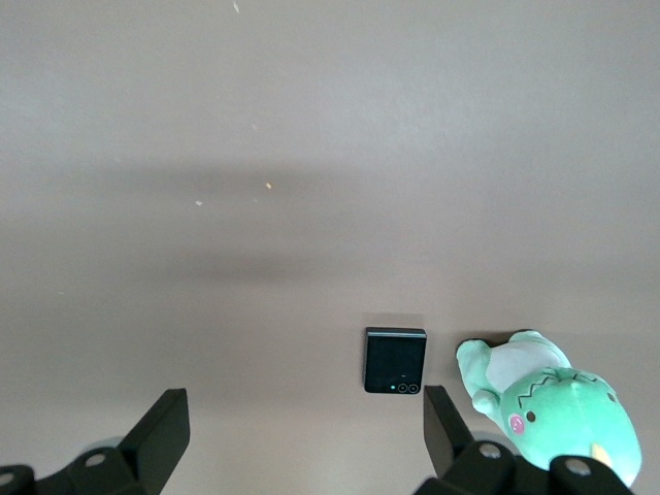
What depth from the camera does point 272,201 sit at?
44.2cm

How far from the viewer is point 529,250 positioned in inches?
17.76

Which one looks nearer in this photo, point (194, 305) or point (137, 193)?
point (137, 193)

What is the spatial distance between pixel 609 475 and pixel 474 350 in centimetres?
38.7

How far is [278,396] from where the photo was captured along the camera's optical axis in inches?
19.98

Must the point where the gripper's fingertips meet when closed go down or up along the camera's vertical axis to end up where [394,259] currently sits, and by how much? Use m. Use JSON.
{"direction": "up", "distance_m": 0.048}

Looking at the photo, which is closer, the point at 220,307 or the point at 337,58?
the point at 337,58

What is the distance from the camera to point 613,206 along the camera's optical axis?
0.436 metres

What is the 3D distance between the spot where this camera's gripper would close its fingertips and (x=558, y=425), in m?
0.261

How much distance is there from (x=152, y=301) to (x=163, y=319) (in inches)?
1.00

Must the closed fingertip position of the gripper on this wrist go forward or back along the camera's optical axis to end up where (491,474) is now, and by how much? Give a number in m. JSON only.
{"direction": "back", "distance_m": 0.069}

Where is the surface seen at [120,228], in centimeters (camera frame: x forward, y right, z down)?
(45.2, -24.2, -2.4)

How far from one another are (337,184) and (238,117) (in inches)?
4.94

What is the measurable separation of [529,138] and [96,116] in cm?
46.0

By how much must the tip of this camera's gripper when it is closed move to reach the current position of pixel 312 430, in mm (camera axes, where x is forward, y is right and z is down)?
(357, -15, 178)

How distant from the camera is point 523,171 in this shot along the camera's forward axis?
0.428 m

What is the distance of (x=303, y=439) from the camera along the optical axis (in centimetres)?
52.5

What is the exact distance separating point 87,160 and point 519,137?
1.529 feet

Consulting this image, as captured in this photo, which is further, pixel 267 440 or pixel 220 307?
pixel 267 440

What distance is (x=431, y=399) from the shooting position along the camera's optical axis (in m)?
0.137

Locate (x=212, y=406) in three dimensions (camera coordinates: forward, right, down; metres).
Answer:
(0.513, -0.154, 0.204)

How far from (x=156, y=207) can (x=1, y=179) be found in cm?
17.3

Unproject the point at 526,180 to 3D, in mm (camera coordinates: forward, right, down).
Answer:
(431, 211, -74)

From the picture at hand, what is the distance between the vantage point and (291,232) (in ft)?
1.479

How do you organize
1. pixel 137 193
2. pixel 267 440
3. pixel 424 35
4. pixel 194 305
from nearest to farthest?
pixel 424 35
pixel 137 193
pixel 194 305
pixel 267 440

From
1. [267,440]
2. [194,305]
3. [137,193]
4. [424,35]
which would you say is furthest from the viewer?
[267,440]

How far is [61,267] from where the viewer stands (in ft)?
1.527
